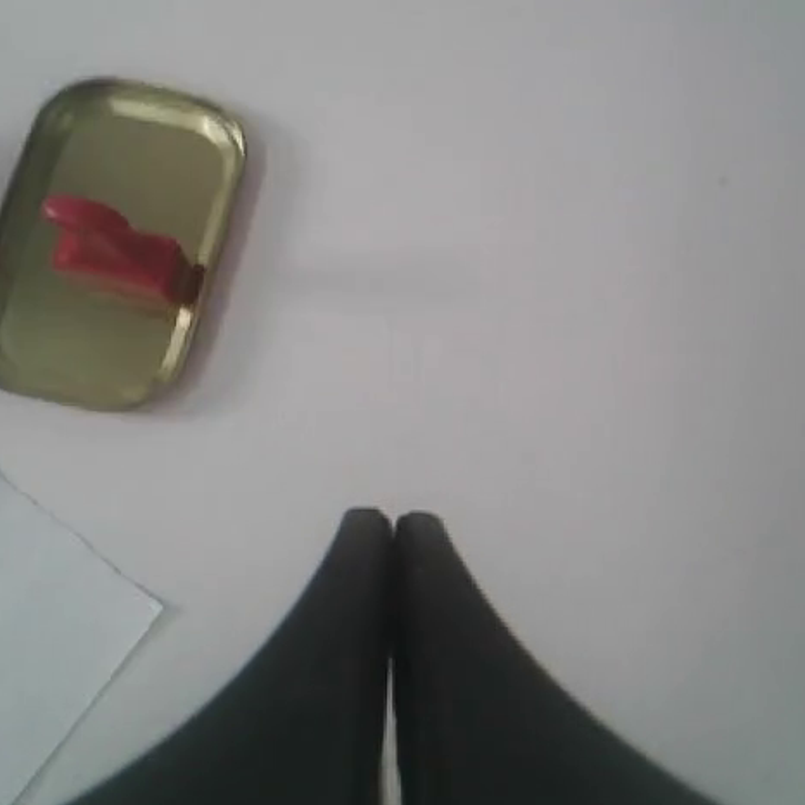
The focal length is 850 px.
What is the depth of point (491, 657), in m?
0.079
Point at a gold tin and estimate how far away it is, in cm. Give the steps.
Position in the image: (149, 151)
Endpoints: (52, 399), (156, 88)
Apparent size = sqrt((156 - 52)^2 + (399 - 88)^2) = 328 px
Actual size: about 14.3 cm
Distance = focal length * actual size / apparent size = 850 * 14.3 / 328 = 37.1 cm
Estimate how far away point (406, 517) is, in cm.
10.8
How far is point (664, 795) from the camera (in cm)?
5.8
